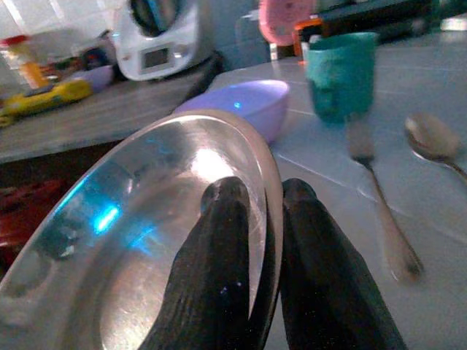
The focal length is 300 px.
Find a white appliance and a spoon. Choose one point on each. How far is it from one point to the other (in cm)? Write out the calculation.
White appliance: at (163, 36), depth ≈ 88.0 cm
Spoon: at (432, 140), depth ≈ 24.8 cm
Difference across the image ≈ 53.3 cm
Depth difference = 88.0 − 24.8 = 63.2 cm
Total distance = √(difference across the image² + depth difference²) = √(53.3² + 63.2²) = 82.7 cm
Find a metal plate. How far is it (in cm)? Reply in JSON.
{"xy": [83, 287], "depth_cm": 16.2}
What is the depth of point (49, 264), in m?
0.165
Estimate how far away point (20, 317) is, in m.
0.147
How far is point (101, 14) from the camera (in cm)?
105.9
